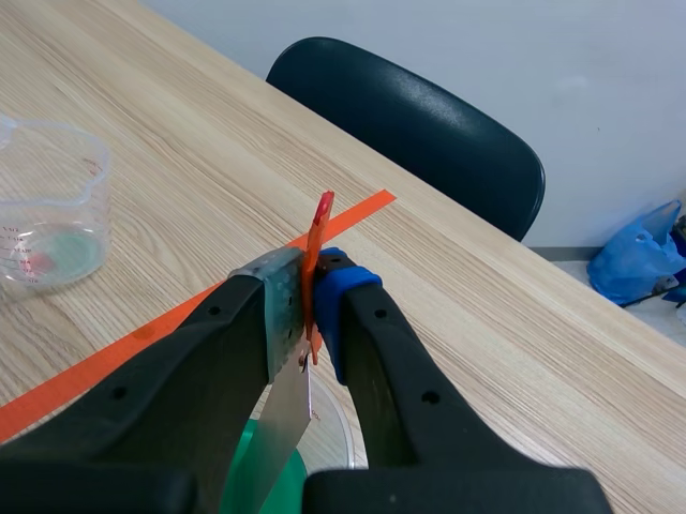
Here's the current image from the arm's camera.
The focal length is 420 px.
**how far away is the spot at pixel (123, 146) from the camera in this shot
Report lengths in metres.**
0.430 metres

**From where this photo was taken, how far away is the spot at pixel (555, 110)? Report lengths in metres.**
1.188 metres

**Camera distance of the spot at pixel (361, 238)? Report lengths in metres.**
0.423 metres

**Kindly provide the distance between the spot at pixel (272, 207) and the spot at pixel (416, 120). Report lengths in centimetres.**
26.2 centimetres

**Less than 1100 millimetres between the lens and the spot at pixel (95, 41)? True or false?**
True

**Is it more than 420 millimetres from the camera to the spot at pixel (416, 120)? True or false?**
True

